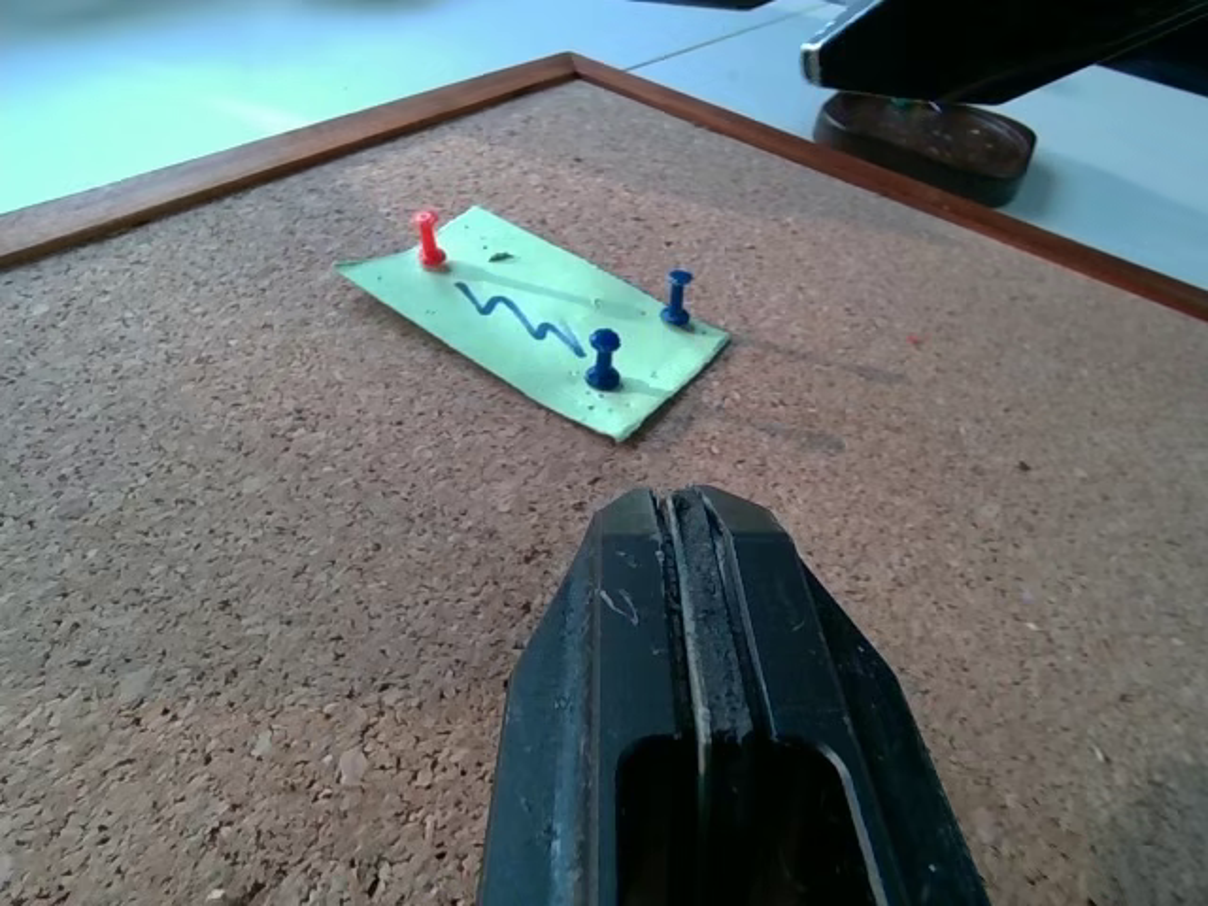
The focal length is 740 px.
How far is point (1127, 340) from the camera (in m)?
0.214
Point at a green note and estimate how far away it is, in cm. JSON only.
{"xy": [536, 314], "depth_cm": 18.0}
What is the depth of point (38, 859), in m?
0.086
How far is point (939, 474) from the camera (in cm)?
16.0
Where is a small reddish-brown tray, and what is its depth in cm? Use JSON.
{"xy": [923, 144], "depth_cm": 30.9}
